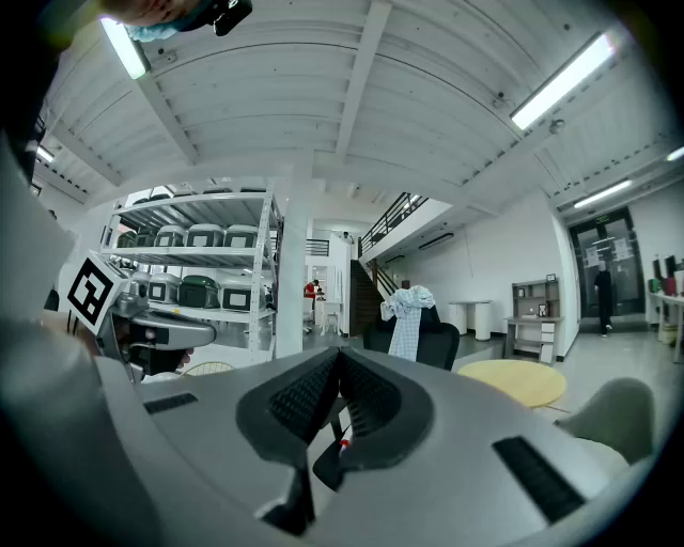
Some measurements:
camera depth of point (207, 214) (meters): 1.14
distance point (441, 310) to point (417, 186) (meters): 3.45
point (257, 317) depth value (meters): 0.89
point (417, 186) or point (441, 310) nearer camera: point (417, 186)
